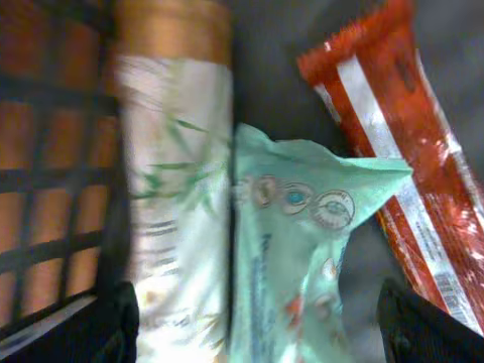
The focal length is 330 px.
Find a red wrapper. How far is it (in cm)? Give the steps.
Location: (432, 202)
Opposite edges: (382, 226), (477, 183)
Apparent size = √((477 - 382)² + (226 - 183)²) = 104 px
Actual size ≈ 4.1 cm
Distance = focal length · actual size / apparent size = 330 · 4.1 / 104 = 13.0 cm
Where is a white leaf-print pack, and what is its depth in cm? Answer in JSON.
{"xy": [178, 172], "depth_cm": 14.7}
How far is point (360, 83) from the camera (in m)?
0.138
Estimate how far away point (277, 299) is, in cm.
12.4
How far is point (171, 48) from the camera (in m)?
0.140
